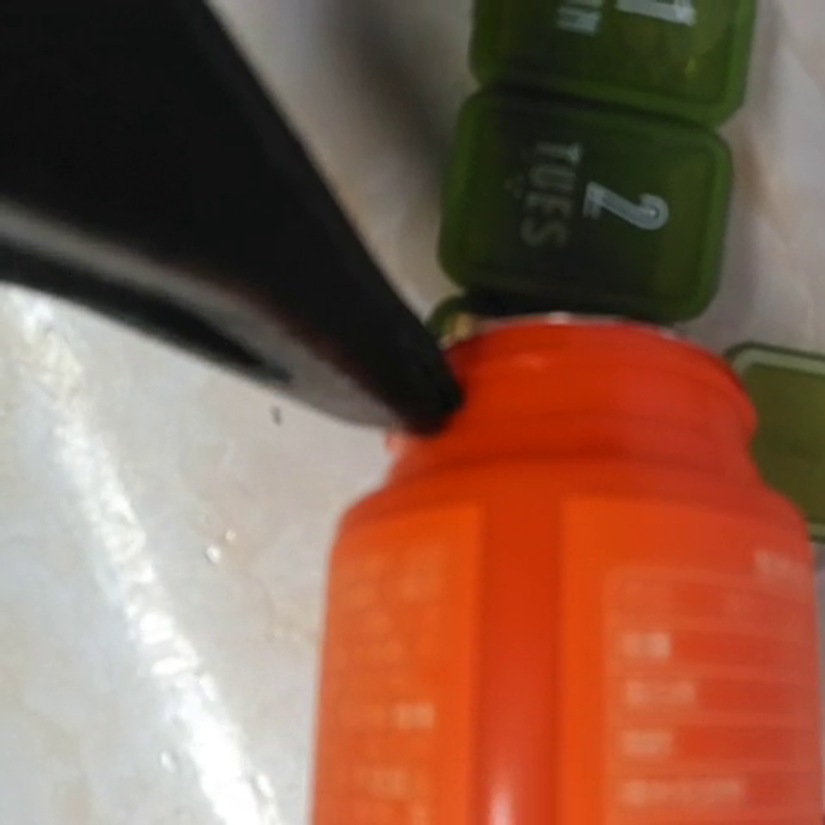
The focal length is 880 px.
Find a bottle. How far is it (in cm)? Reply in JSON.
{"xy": [571, 636], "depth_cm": 6.5}
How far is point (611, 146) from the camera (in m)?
0.119
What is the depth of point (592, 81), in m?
0.118
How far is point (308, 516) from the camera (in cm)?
14.3
